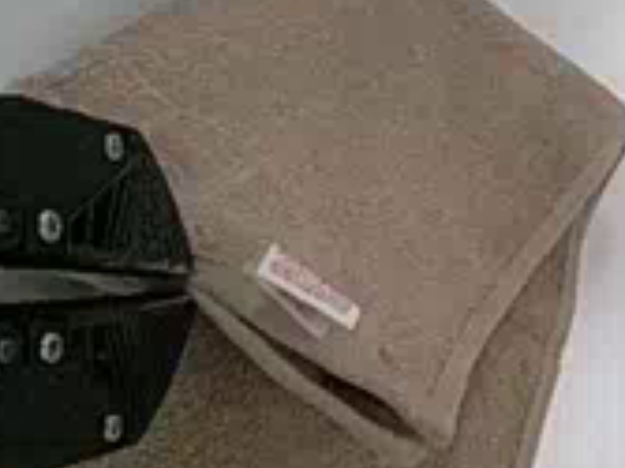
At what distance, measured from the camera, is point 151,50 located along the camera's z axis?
28.6 cm

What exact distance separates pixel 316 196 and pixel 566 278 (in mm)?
132

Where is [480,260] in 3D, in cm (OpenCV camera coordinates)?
(6.2, 0.9, 29.0)

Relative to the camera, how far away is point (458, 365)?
25.9cm

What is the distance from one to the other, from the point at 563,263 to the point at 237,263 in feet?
0.543

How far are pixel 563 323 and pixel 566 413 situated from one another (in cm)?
3.8

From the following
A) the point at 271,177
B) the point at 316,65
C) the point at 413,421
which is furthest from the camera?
the point at 316,65

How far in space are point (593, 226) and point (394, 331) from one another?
0.170 m

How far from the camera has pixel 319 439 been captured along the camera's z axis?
0.855 feet

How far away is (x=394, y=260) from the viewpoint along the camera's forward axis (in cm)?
27.5

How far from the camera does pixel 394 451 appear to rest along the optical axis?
0.242 metres

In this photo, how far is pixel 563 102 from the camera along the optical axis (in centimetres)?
34.7

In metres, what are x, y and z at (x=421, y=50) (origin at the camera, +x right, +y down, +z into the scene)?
(0.046, -0.075, 0.336)

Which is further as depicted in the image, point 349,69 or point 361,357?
point 349,69

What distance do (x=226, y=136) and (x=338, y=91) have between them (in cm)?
5.3

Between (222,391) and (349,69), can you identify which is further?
(349,69)

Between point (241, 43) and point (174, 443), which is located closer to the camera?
point (174, 443)

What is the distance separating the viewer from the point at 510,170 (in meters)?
0.319

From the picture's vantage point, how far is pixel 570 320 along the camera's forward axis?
13.27 inches

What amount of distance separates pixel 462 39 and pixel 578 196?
85 mm

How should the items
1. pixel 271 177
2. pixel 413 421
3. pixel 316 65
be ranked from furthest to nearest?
pixel 316 65 > pixel 271 177 > pixel 413 421

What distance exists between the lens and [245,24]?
307 mm

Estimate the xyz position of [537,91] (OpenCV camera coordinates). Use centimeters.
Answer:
(9.8, -6.2, 34.6)
